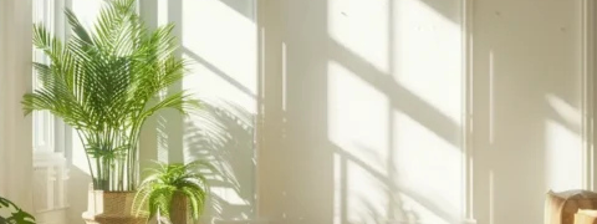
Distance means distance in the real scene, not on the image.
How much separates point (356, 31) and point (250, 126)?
55.3 inches

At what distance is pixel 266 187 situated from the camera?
12.3 m

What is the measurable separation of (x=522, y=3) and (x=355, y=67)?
5.84ft

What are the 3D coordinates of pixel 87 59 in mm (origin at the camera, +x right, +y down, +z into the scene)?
(-1923, -482, 11397)

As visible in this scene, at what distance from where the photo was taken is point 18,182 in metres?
10.7

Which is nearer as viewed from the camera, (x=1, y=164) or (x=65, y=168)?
(x=1, y=164)

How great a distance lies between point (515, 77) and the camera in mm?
12151

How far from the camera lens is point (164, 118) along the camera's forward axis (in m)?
12.3

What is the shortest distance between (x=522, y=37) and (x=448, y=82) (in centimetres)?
86

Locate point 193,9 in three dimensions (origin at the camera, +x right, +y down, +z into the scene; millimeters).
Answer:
(-1039, -1017, 12326)

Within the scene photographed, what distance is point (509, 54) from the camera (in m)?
12.2

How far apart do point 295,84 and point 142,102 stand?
1.62 m

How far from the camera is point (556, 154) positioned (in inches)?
477

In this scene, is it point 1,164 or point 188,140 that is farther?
point 188,140

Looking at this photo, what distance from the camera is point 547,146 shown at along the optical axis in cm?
1212

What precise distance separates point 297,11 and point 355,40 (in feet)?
2.08

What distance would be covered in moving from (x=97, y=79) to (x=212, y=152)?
1561 mm

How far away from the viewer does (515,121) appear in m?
12.1

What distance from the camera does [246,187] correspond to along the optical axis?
12.3 meters

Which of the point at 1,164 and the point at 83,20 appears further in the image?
the point at 83,20

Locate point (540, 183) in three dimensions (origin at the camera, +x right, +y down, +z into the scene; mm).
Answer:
(2386, 705, 12118)
